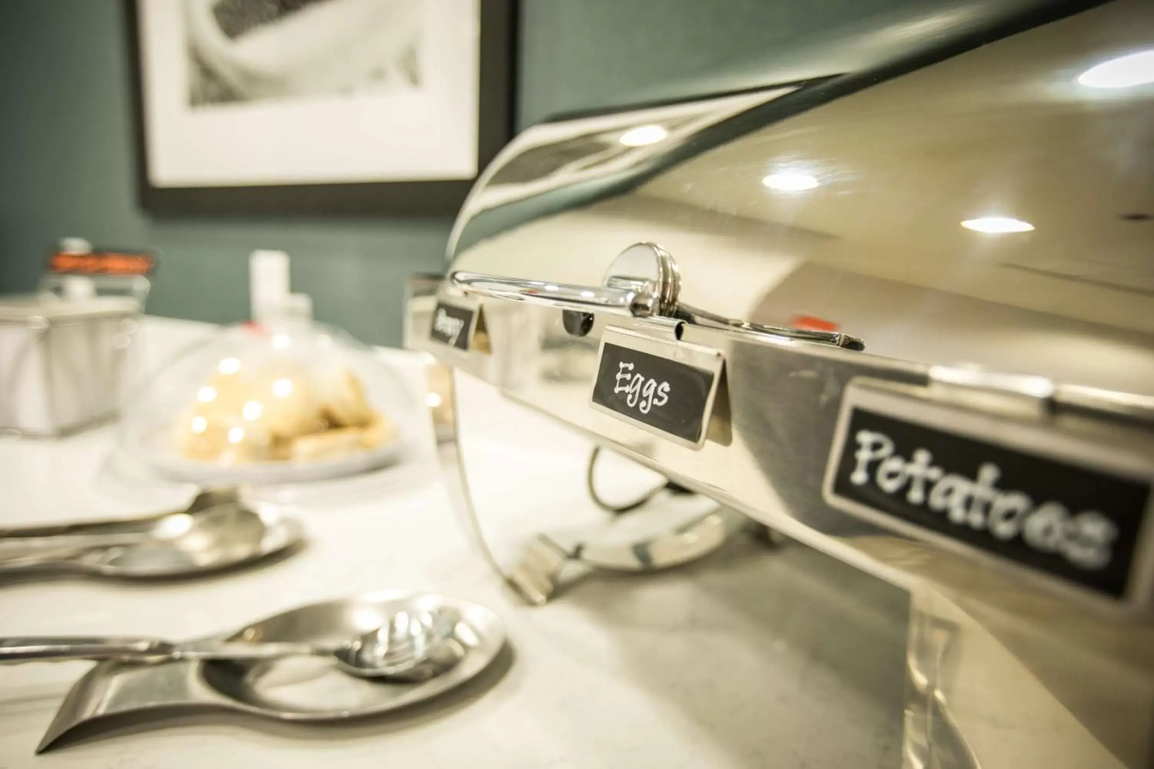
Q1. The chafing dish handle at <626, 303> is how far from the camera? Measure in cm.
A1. Relative to the camera, the chafing dish handle at <626, 303> sits at a depth of 39.4cm.

